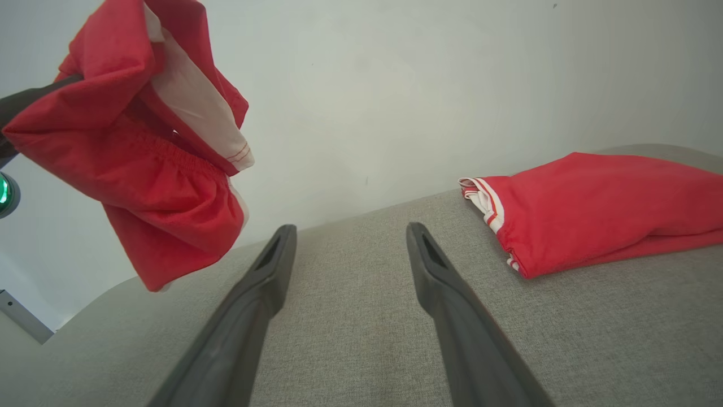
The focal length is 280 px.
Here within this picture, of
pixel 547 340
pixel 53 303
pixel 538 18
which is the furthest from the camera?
pixel 53 303

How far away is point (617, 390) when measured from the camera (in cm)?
13.8

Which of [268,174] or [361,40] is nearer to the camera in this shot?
[361,40]

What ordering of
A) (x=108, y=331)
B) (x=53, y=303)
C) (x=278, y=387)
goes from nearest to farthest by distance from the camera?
(x=278, y=387) → (x=108, y=331) → (x=53, y=303)

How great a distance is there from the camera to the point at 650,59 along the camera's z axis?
16.36 inches

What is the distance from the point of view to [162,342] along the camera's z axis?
0.290 metres

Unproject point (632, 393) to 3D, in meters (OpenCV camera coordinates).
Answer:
(0.143, 0.100, 0.135)

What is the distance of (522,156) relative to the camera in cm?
50.3

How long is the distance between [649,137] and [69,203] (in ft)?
4.111

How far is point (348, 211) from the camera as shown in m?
0.585

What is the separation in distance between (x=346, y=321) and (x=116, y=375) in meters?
0.253

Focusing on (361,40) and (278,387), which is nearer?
(278,387)

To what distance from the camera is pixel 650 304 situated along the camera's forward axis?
0.551 ft

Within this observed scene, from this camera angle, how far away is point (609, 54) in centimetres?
42.1

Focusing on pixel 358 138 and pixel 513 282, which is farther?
pixel 358 138

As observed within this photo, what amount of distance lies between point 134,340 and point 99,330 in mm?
118

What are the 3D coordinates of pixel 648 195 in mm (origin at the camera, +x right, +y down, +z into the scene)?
(234, -6, 215)

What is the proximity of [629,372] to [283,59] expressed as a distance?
1.808 feet

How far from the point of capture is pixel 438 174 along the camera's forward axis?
534mm

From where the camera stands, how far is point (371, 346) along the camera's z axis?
8.20 inches

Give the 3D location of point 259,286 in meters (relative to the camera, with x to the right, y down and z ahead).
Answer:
(-0.028, 0.024, 0.077)

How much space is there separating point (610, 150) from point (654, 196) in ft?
0.742

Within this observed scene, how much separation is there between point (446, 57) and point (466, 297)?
47.1cm
